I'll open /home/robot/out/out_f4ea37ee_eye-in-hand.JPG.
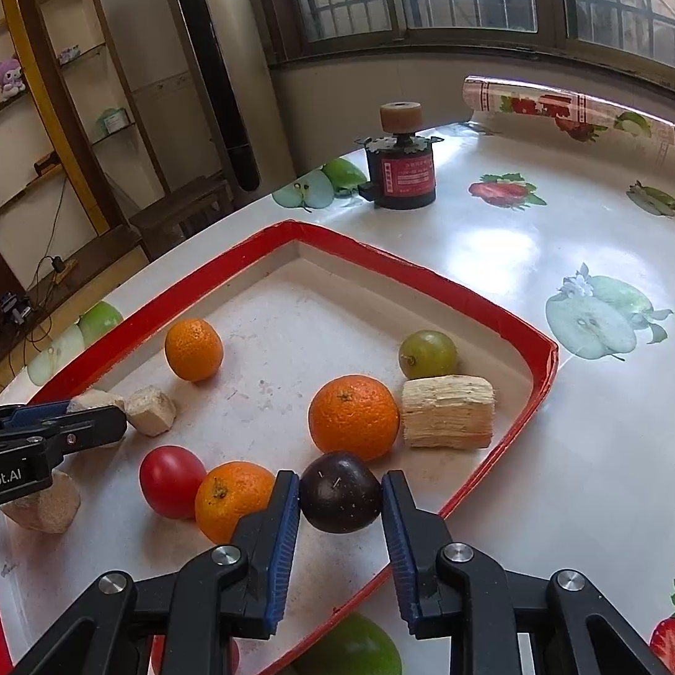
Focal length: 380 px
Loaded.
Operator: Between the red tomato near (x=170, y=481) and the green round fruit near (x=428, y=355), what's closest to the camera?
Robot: the red tomato
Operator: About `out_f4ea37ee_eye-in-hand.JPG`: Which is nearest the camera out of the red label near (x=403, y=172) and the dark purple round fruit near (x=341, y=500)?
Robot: the dark purple round fruit
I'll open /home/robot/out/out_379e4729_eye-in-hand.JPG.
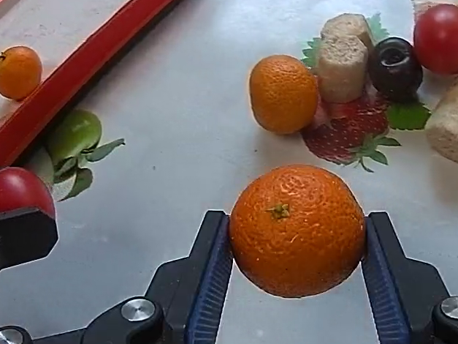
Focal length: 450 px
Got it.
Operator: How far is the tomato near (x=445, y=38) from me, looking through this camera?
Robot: approx. 17.7 centimetres
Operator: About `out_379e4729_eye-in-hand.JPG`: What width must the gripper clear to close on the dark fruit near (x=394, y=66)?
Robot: approx. 2.3 centimetres
